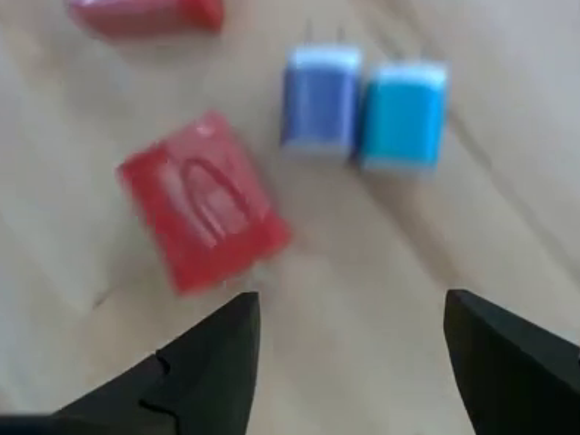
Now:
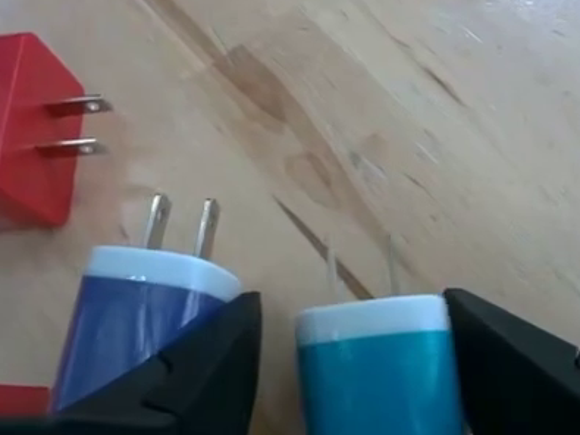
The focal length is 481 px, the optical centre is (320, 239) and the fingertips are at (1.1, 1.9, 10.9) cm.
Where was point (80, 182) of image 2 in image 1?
[228, 2]
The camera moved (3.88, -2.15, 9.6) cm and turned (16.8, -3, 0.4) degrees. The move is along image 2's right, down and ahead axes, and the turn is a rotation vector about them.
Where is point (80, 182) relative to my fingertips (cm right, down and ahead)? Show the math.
In image 1: (228, 2)
Lens distortion: small
With the camera's turn undone = (228, 2) rotated by (-16.8, 3, -0.4) degrees = (260, 161)
Shift in x = 260 - 80 = 180 px
Pixels from centre = 260 - 320 = -60 px
Depth = (focal length · move right - pixels from centre · move ahead) / shift = (481 · 3.88 - (-60) · 9.6) / 180 = (1866.28 - (-576)) / 180 = 2442.28 / 180 = 13.6 cm
Right of the camera = (x - centre x) · depth / focal length = (80 - 320) · 13.6 / 481 = -6.8 cm
Down from the camera = (y - centre y) · depth / focal length = (182 - 239) · 13.6 / 481 = -1.6 cm
Offset = (right, down, depth) - fingertips = (-6.8, -1.6, 13.6) - (1.1, 1.9, 10.9) = (-7.9, -3.5, 2.7) cm
Would closing now pinch that exact spot? no
